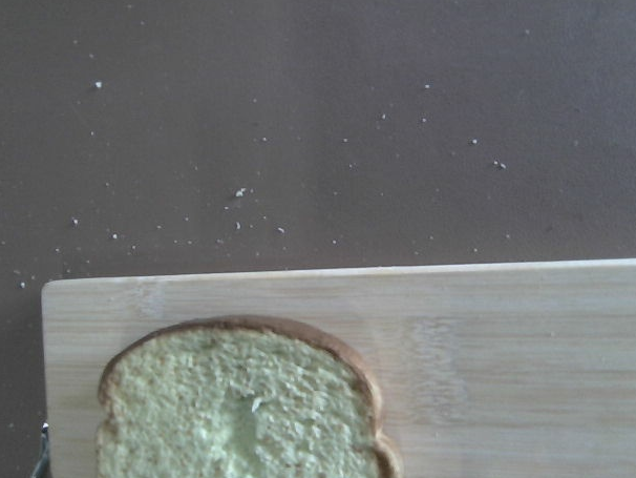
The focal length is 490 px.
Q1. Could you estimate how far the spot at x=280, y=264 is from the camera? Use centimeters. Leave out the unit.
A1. 20.2

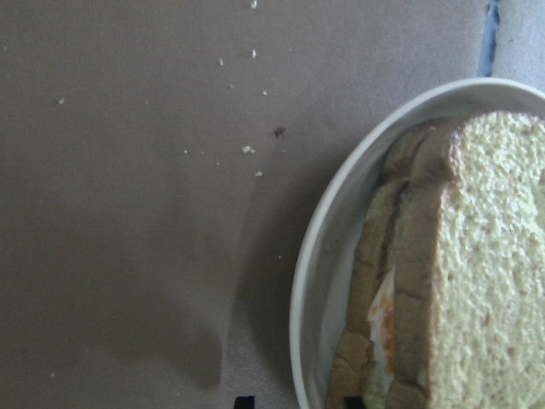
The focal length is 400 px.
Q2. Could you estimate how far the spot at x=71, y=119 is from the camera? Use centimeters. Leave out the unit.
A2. 13.9

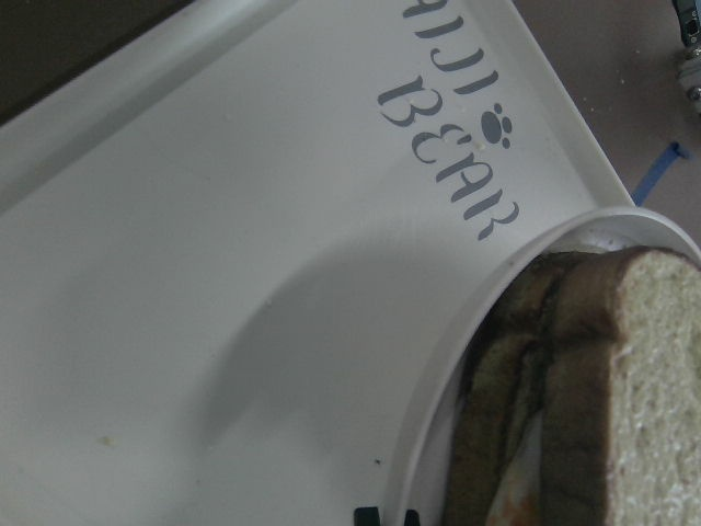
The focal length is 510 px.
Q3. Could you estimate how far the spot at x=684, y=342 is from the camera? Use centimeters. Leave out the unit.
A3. 14.5

